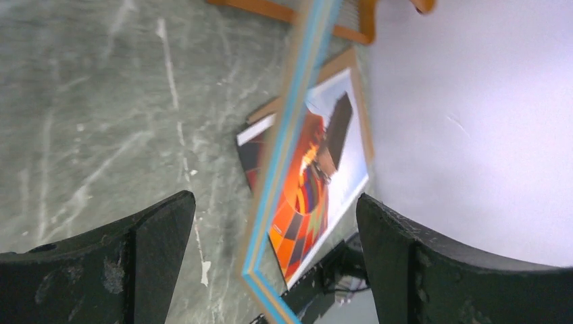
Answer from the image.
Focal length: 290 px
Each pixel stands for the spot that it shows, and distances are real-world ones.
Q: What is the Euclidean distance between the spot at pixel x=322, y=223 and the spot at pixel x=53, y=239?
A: ~45.6 cm
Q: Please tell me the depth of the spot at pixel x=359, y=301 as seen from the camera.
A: ~78.5 cm
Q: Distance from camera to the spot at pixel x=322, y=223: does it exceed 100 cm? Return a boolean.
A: False
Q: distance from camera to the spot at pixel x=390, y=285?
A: ~10.0 cm
